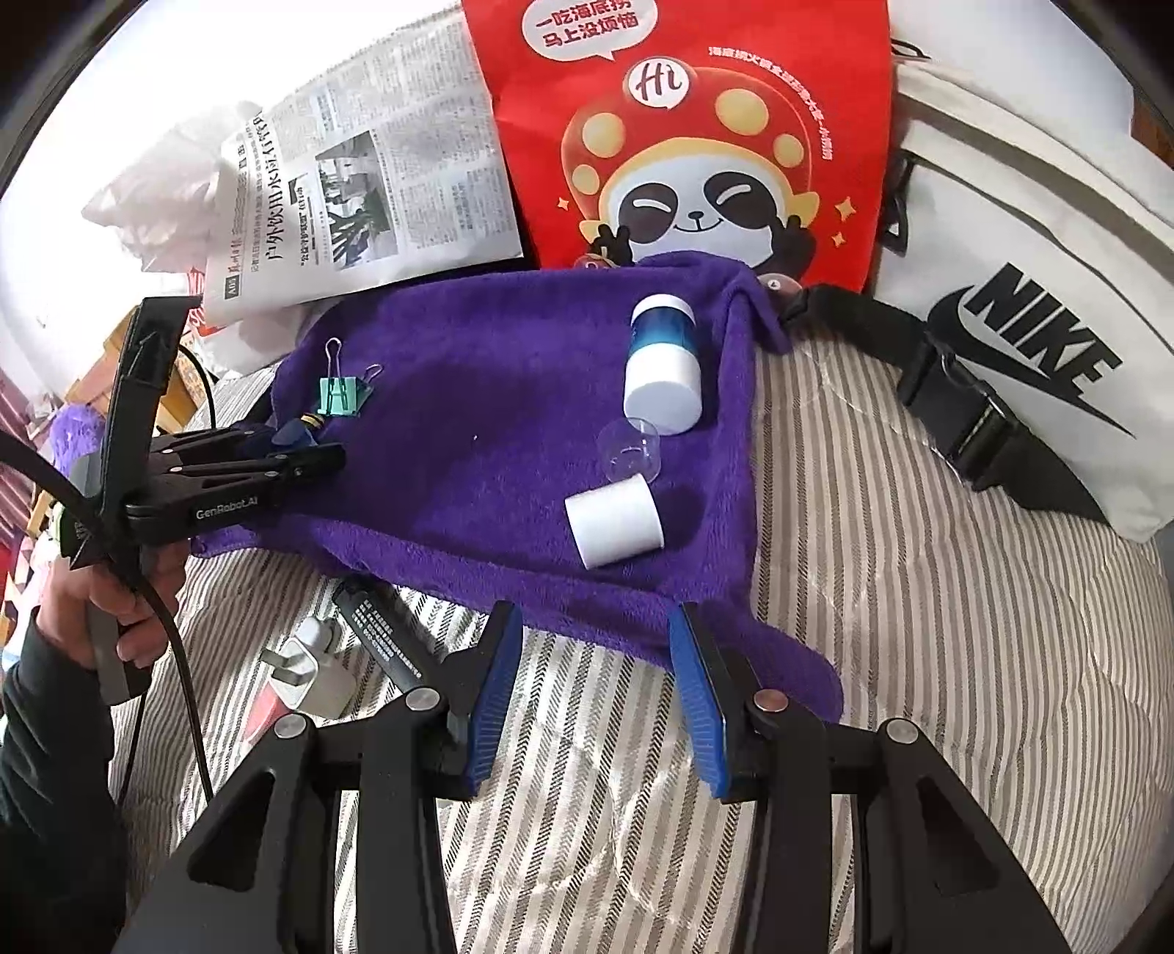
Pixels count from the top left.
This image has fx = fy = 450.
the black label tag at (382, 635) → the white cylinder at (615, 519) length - 10.9 cm
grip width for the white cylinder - 3.1 cm
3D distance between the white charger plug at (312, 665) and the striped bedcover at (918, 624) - 24.6 cm
